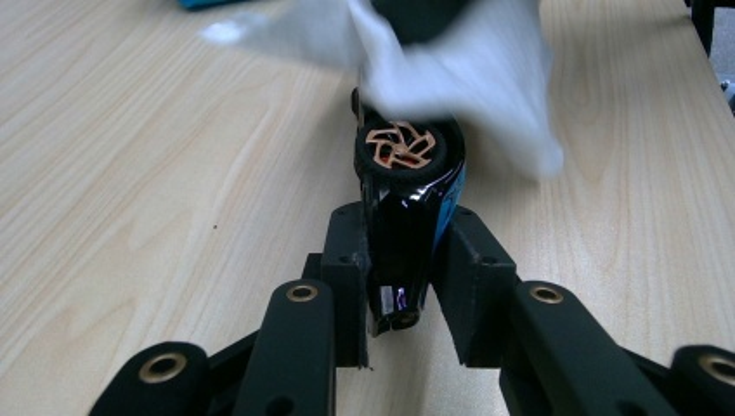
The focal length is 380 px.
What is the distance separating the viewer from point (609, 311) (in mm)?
130

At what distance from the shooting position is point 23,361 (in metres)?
0.13

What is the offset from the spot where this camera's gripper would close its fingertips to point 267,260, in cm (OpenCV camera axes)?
(-4.9, 1.3, 3.4)

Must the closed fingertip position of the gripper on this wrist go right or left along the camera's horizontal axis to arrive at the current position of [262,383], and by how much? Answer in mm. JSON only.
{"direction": "left", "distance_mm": 23}

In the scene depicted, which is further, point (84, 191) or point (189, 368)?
point (84, 191)

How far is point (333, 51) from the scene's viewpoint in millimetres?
91

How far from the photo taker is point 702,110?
0.19 meters

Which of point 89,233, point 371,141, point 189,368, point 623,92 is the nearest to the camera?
point 189,368

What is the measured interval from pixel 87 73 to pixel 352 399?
244 mm

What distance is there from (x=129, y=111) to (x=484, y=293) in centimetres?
21.3

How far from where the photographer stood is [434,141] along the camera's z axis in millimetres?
76

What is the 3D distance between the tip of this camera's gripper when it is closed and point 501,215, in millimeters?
62

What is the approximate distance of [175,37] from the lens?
246mm

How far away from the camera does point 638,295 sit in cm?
13.3

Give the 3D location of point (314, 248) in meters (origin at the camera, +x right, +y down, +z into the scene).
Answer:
(-0.021, 0.016, 0.150)

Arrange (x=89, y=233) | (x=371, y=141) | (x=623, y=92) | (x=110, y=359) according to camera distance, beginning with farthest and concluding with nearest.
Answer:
(x=623, y=92) → (x=89, y=233) → (x=110, y=359) → (x=371, y=141)

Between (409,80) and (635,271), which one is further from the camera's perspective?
(635,271)

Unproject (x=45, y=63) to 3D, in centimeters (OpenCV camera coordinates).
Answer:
(-20.2, -9.1, 23.4)

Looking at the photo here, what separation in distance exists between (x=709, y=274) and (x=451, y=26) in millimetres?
131

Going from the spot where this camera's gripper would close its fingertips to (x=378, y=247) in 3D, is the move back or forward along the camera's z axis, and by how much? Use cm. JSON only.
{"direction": "back", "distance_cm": 3.3}

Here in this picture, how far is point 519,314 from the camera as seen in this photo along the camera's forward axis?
2.58 inches

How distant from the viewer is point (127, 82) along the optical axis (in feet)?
0.72

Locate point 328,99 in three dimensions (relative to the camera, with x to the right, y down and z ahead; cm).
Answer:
(-2.1, -5.8, 20.2)

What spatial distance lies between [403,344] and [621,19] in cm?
24.8

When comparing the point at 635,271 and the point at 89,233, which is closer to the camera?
the point at 635,271
